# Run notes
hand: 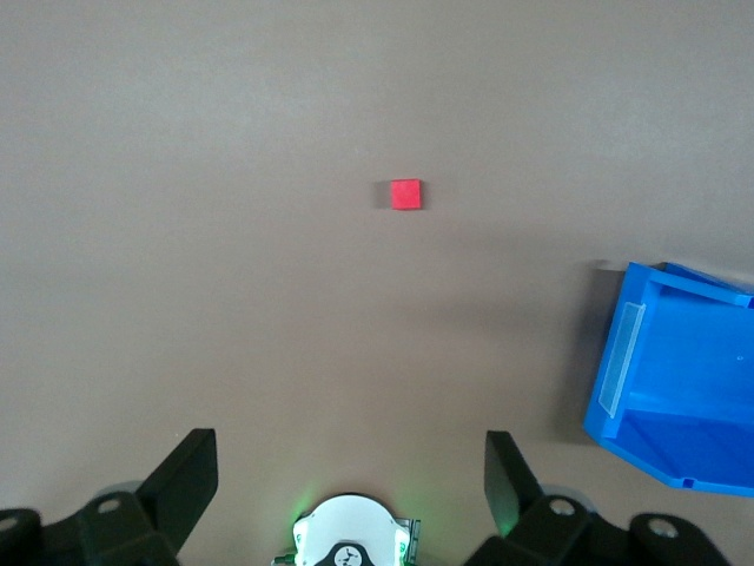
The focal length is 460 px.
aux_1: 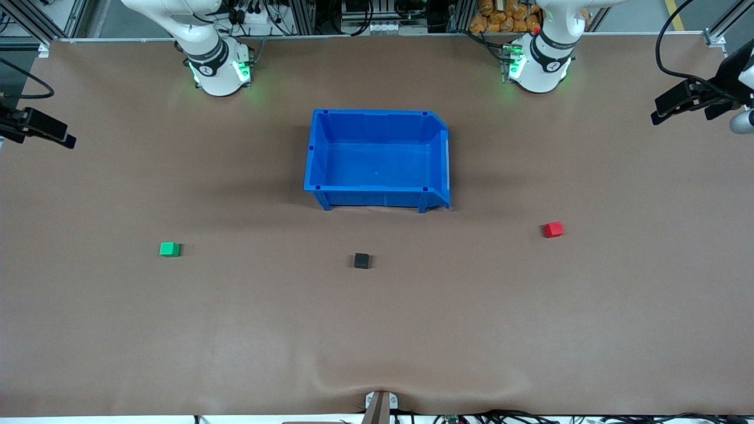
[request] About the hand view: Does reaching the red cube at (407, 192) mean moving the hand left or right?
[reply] right
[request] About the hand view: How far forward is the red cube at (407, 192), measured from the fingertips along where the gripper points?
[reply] 41.2 cm
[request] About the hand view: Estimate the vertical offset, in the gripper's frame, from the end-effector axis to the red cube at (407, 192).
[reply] up by 14.4 cm
